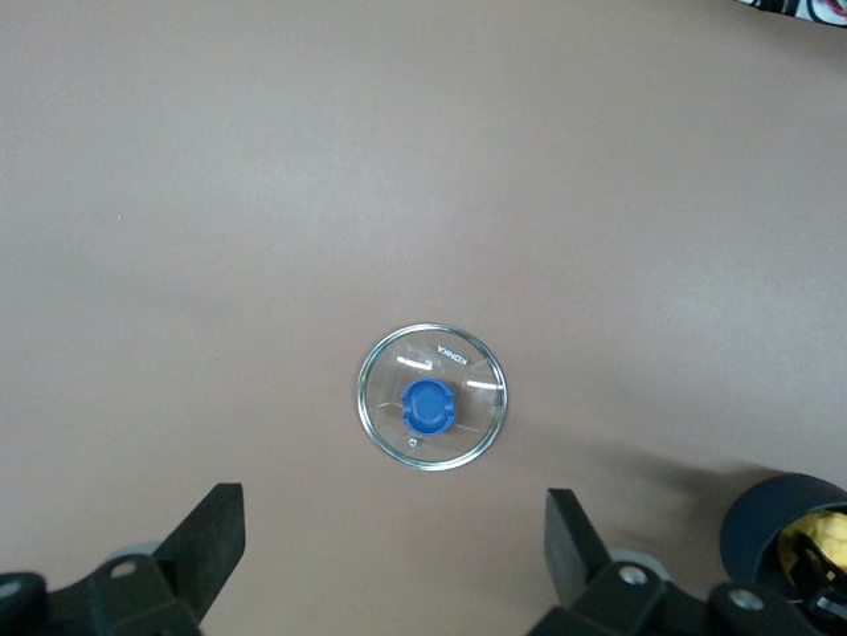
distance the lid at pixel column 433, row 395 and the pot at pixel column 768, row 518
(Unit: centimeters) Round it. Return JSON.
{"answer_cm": 36}
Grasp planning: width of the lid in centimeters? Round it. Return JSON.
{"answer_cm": 17}
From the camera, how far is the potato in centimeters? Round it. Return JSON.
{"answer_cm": 52}
